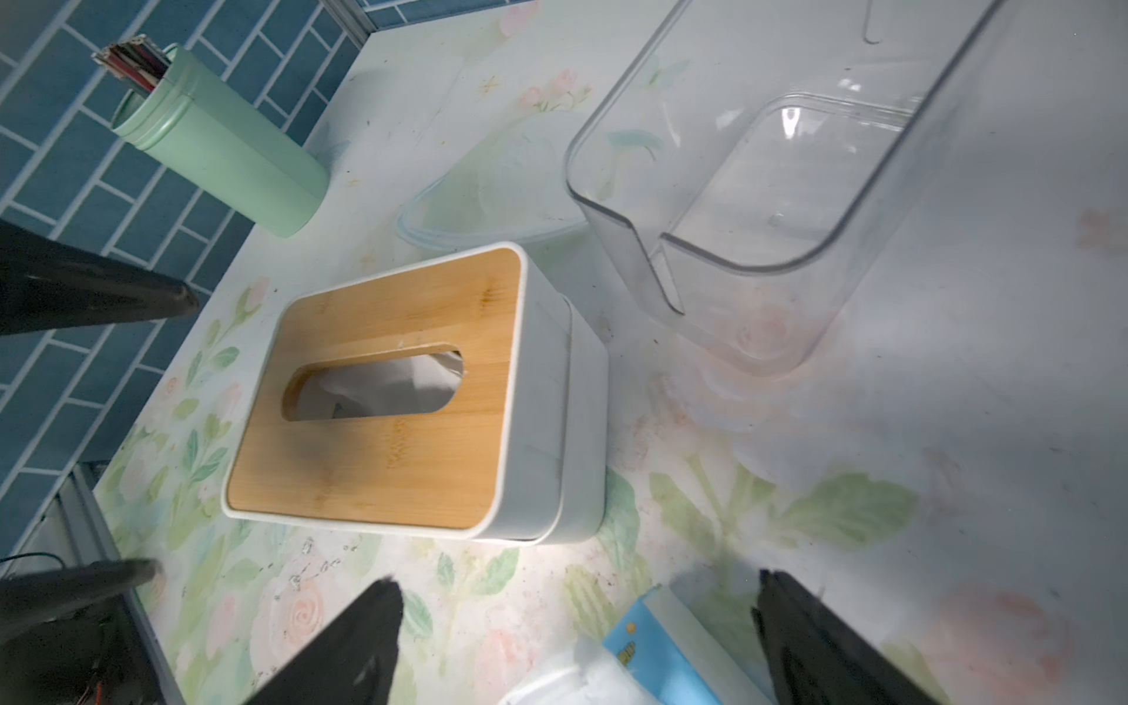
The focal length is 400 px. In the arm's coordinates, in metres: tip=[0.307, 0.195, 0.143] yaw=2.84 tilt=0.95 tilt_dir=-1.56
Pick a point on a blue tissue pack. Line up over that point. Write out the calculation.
Blue tissue pack: at (661, 662)
Where the gripper would land: (671, 573)
Gap right in the picture ≈ 0.006 m (measured parallel to the ground, though from here the point appears left of the landing spot)
Gap up in the picture ≈ -0.025 m
Picture right, in the arm's axes = (cos(yaw), sin(yaw)) = (cos(2.84), sin(2.84)) = (-0.955, 0.297)
Picture up, in the arm's axes = (-sin(yaw), cos(yaw)) = (-0.297, -0.955)
Move = gap right × picture right + gap up × picture up = 0.006 × (-0.955, 0.297) + (-0.025) × (-0.297, -0.955) = (0.002, 0.026) m
Goal = tip + move = (0.307, 0.195) + (0.002, 0.026) = (0.309, 0.221) m
Distance to move = √(0.002² + 0.026²) = 0.026 m
Lined up to begin with (within 0.02 m)? 0.026 ≥ 0.02, so no
